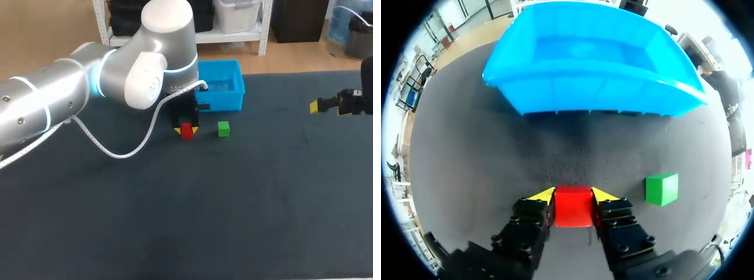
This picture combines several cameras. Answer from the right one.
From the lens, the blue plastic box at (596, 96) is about 9 centimetres away.
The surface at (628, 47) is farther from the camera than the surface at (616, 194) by 4 centimetres.
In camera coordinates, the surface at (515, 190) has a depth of 11 centimetres.
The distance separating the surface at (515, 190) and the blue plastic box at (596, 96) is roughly 11 centimetres.
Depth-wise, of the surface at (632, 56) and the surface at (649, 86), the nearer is the surface at (649, 86).
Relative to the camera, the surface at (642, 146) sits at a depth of 12 centimetres.
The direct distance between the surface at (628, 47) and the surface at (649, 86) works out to 16 centimetres.
